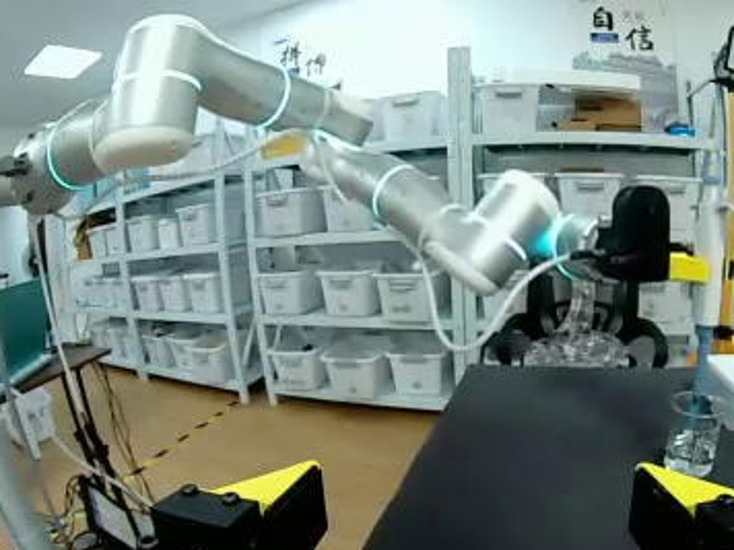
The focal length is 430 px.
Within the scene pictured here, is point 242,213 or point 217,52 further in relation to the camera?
point 242,213

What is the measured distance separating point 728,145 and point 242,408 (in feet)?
9.274

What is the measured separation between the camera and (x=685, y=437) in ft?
1.066

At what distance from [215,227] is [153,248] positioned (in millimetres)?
642

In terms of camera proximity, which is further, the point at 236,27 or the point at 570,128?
the point at 236,27

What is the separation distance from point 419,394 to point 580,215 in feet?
5.494

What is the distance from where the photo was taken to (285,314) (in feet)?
7.619

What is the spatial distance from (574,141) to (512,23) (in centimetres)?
101.2

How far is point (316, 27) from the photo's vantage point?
2622 millimetres

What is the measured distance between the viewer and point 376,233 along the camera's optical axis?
2050 mm

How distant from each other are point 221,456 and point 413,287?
1.244 m

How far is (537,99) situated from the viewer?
5.478ft

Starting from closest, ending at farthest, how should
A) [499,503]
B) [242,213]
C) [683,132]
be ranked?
[499,503]
[683,132]
[242,213]

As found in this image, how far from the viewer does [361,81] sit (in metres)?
2.521

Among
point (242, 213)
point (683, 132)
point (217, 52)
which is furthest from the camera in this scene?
point (242, 213)

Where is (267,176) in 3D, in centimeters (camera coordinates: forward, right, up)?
(276.1, -67.3, 64.2)

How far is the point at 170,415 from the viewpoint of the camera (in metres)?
2.421

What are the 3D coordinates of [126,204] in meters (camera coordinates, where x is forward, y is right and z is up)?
(3.136, -1.992, 0.593)

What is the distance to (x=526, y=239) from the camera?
0.559m

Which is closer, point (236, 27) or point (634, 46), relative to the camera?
point (634, 46)

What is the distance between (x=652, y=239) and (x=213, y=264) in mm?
2871

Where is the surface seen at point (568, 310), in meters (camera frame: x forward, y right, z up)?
(1.533, 0.763, -0.128)

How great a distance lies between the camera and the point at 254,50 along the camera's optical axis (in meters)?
2.849
